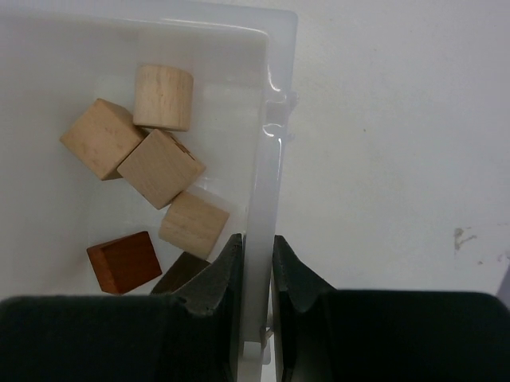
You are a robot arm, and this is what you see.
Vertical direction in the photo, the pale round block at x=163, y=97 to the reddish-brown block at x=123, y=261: down.
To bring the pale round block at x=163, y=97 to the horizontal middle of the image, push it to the right.
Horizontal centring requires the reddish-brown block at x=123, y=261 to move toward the right.
